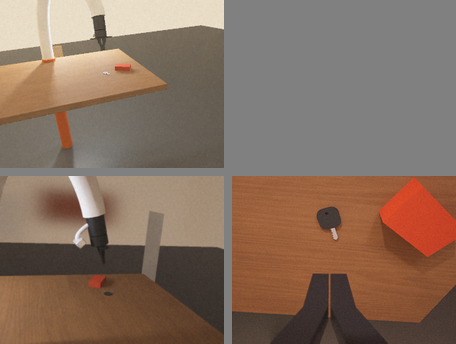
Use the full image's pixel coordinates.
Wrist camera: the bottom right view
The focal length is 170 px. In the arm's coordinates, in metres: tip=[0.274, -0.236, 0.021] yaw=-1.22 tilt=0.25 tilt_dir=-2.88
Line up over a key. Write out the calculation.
Key: pixel (329, 219)
Going straight down, the gripper lands at: (332, 196)
Offset right in the image ≈ -0.004 m
Offset up in the image ≈ -0.027 m
Image right, in the arm's axes = (cos(yaw), sin(yaw)) = (cos(-1.22), sin(-1.22)) = (0.344, -0.939)
Image up, in the arm's axes = (-sin(yaw), cos(yaw)) = (0.939, 0.344)
Move = offset right * image right + offset up * image up = -0.004 * (0.344, -0.939) + (-0.027) * (0.939, 0.344) = (-0.027, -0.006) m
Goal = tip + move = (0.274, -0.236) + (-0.027, -0.006) = (0.247, -0.242) m
Distance to move = sqrt((-0.027)^2 + (-0.006)^2) = 0.028 m
Lined up before the move (within 0.02 m)? 0.028 >= 0.02, so no
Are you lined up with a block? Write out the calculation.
Block: pixel (420, 219)
Going straight down, the gripper lands at: (332, 196)
Offset right in the image ≈ 0.094 m
Offset up in the image ≈ -0.012 m
Image right, in the arm's axes = (cos(yaw), sin(yaw)) = (cos(-1.22), sin(-1.22)) = (0.344, -0.939)
Image up, in the arm's axes = (-sin(yaw), cos(yaw)) = (0.939, 0.344)
Move = offset right * image right + offset up * image up = 0.094 * (0.344, -0.939) + (-0.012) * (0.939, 0.344) = (0.021, -0.092) m
Goal = tip + move = (0.274, -0.236) + (0.021, -0.092) = (0.295, -0.328) m
Distance to move = sqrt(0.021^2 + (-0.092)^2) = 0.094 m
Lined up (within 0.02 m)? 0.094 >= 0.02, so no
